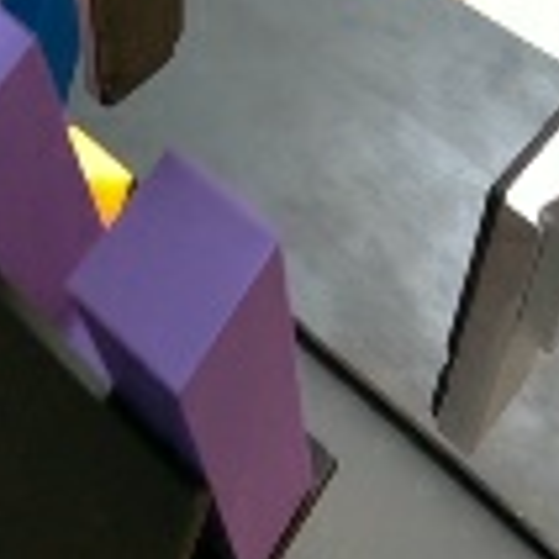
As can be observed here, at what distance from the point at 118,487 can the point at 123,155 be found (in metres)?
0.32

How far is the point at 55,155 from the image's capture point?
0.661 feet

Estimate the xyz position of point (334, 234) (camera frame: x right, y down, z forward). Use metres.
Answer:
(0.028, -0.017, 0.440)

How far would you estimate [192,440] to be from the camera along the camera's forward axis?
0.16 meters

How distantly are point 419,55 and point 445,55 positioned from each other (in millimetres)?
15

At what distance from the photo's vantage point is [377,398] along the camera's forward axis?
40.2 centimetres

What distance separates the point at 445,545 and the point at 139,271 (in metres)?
0.21

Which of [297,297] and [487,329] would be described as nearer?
[487,329]

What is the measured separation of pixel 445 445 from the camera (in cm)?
38.4

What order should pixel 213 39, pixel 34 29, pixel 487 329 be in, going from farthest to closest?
pixel 213 39
pixel 34 29
pixel 487 329

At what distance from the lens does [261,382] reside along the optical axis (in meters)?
0.17

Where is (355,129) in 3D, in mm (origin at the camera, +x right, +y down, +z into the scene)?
(42, -62, 469)

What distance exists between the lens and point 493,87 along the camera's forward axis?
47.6cm

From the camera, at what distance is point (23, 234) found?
8.00 inches

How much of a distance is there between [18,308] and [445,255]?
0.28 metres

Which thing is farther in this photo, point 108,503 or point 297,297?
point 297,297

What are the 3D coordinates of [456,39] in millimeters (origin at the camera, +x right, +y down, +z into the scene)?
(101, -102, 492)

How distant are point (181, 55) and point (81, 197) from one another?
29.9 centimetres

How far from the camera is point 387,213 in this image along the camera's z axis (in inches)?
17.44

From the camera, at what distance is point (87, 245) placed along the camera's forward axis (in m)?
0.23

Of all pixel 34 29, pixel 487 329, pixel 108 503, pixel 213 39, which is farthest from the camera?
pixel 213 39

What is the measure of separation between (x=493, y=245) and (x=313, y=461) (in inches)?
5.74
